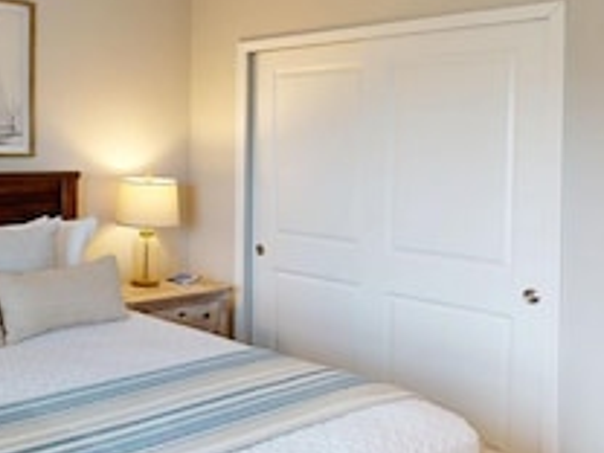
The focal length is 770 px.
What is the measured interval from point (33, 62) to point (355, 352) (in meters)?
2.09

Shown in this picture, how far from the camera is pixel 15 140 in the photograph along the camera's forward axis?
350 cm

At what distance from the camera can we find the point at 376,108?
3.72 meters

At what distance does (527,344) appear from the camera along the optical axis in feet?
11.3

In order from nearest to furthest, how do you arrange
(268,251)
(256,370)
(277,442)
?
1. (277,442)
2. (256,370)
3. (268,251)

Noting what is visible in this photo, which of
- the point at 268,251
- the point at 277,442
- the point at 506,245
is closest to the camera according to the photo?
the point at 277,442

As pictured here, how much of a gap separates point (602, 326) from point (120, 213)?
209cm

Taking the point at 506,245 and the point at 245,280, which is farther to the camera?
the point at 245,280

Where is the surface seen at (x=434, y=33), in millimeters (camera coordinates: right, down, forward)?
(515, -827, 3528)

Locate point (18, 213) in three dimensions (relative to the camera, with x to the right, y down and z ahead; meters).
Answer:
(-1.35, -0.05, 3.50)

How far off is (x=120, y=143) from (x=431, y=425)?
7.80 ft

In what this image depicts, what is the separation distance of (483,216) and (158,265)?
158 cm

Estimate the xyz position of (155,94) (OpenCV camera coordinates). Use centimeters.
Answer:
(-81, -73, 419)

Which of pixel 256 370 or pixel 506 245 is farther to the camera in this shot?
pixel 506 245

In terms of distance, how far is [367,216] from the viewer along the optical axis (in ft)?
12.5

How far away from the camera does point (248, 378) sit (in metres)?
2.44

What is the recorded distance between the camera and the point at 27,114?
354 cm

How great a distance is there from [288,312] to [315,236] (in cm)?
43

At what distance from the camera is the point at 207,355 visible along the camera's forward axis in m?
2.68

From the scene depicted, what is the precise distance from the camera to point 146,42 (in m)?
4.13

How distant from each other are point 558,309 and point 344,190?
1.03 metres

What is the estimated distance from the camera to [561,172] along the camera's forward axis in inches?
130

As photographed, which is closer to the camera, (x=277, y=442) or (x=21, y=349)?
(x=277, y=442)
